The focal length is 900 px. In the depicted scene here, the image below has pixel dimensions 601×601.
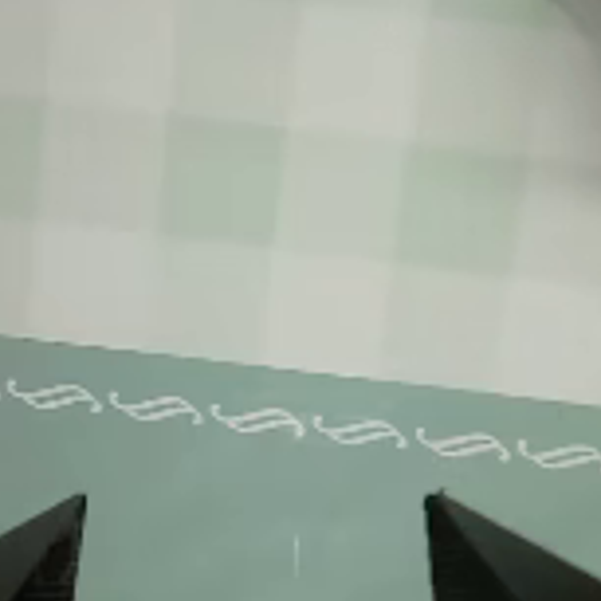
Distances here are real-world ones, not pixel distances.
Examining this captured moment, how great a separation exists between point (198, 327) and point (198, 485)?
0.057 meters

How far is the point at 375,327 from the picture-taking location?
0.316 m

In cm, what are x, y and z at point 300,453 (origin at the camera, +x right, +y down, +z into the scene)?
(0.0, 5.5, 31.9)

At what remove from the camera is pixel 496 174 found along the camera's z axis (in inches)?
12.27

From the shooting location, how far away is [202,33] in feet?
0.987

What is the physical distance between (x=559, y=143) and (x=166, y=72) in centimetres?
13.4

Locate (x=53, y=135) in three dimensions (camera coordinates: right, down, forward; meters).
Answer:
(-0.083, -0.056, 0.302)

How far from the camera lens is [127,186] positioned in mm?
305

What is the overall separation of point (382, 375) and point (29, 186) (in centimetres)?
13.8

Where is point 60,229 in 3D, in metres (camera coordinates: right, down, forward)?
(-0.082, -0.024, 0.306)

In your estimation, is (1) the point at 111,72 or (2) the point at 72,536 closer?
(2) the point at 72,536

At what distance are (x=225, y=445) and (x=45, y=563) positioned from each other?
159 millimetres

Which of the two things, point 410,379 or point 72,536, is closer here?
point 72,536

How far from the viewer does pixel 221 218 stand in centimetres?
30.8

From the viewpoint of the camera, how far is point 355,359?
0.317 m

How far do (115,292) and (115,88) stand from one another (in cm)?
6.9

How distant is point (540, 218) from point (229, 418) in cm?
12.7

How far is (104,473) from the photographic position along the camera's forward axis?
316 millimetres

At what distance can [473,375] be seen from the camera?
320mm

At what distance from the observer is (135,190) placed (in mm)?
306

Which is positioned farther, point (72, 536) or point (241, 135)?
point (241, 135)
